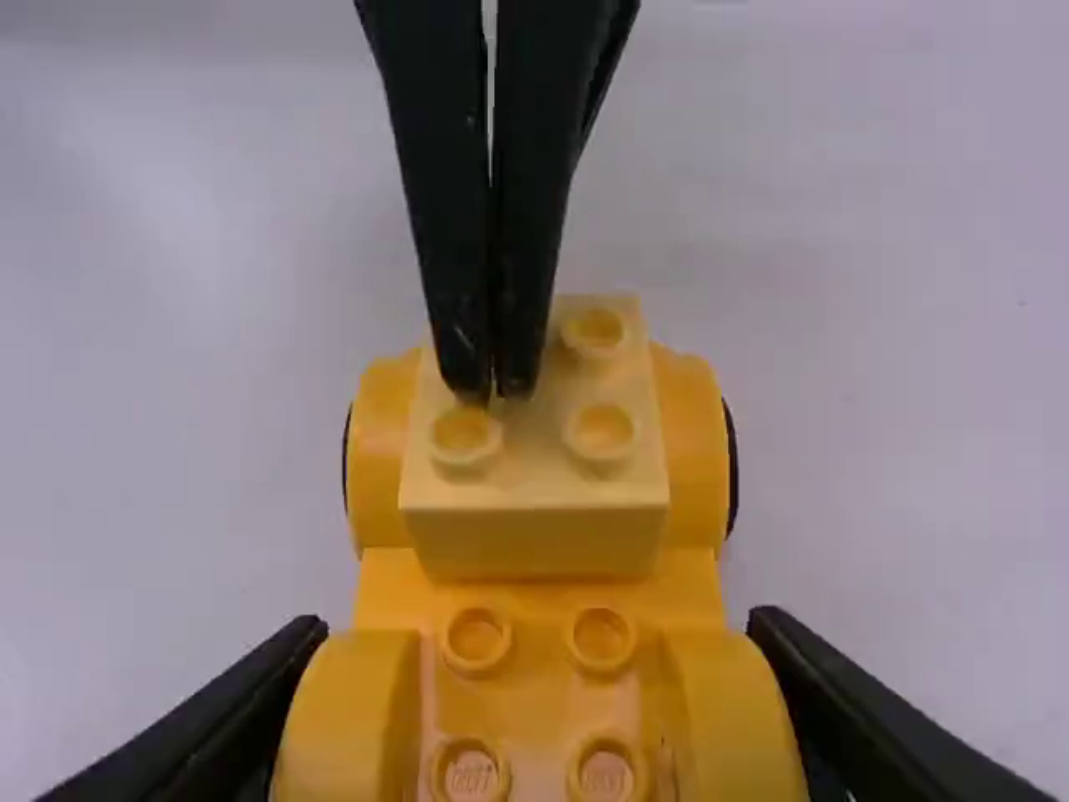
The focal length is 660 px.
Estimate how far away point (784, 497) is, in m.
0.12
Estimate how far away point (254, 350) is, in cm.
15.0
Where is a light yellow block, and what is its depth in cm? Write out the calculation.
Location: (547, 488)
Endpoints: (409, 440), (661, 436)
Span in pixels = sqrt((661 - 409)^2 + (440 - 436)^2) = 252 px
True span ≈ 3.1 cm
Distance from the camera = focal length * true span / span in pixels = 660 * 3.1 / 252 = 8.1 cm
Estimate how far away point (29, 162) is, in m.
0.20
